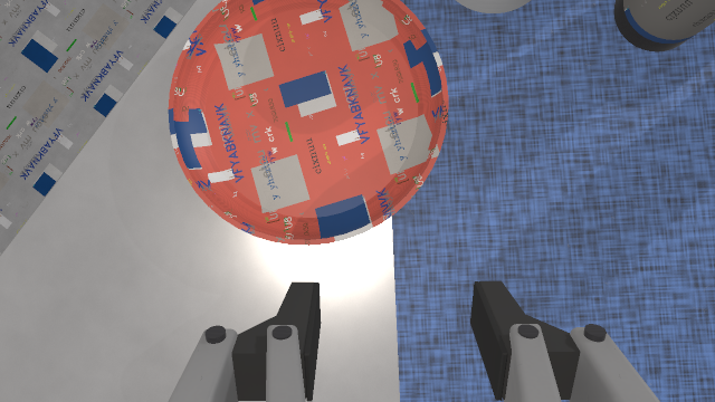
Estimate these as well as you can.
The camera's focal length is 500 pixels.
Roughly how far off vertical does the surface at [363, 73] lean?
Approx. 90 deg.
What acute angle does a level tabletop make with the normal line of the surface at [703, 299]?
Approx. 90 deg.
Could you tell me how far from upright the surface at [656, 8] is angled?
Approx. 0 deg.
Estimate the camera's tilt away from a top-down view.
Approx. 6 deg.
